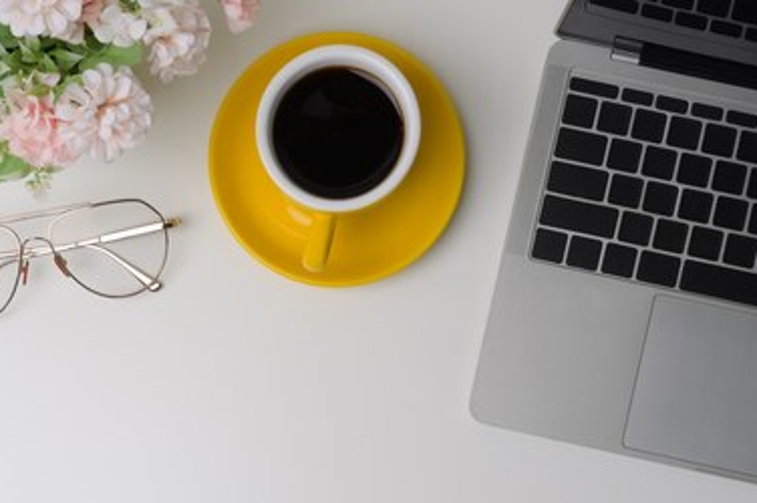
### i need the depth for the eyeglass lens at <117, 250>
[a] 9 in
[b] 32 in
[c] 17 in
b

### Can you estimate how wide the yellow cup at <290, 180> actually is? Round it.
3 in

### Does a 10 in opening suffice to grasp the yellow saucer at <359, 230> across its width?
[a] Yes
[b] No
a

